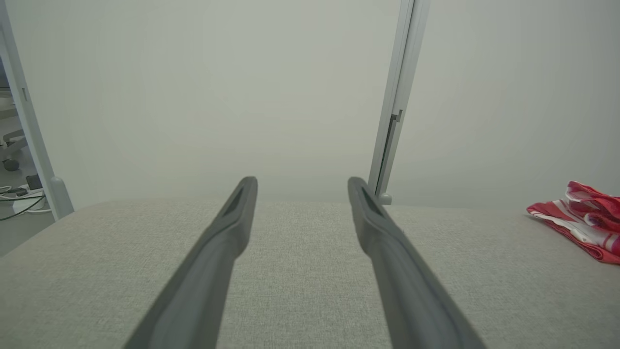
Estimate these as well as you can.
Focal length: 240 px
Q: Let me know the depth of the spot at pixel <239, 73>. Report lengths in mm. Just the number.
A: 619
Q: Let me know the depth of the spot at pixel <341, 100>. Report lengths in mm. Just the number.
A: 649
Q: Let me know the depth of the spot at pixel <106, 184>. Report lengths in mm. Just the number.
A: 748
Q: Let me know the depth of the spot at pixel <569, 202>. Report lengths in mm. Just the number.
A: 409
Q: Let me know the depth of the spot at pixel <316, 268>. Report lengths in mm. Just the number.
A: 286
